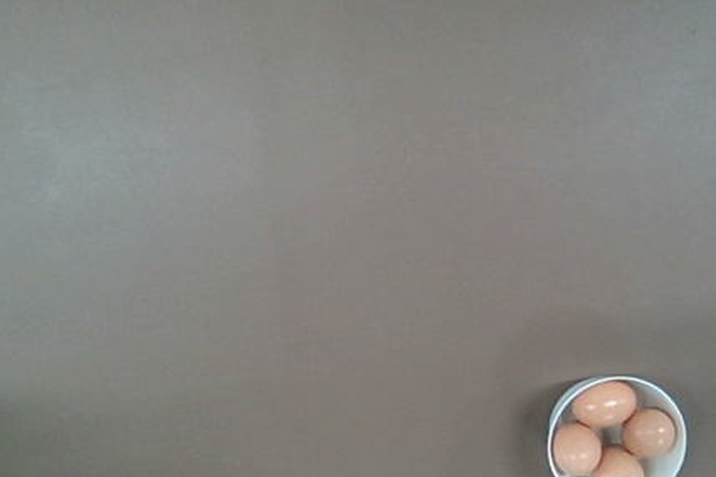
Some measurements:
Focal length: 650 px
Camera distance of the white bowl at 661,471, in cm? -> Estimated at 55.6 cm.
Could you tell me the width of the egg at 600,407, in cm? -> 5.2 cm or so.
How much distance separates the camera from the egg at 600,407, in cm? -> Roughly 53.7 cm.
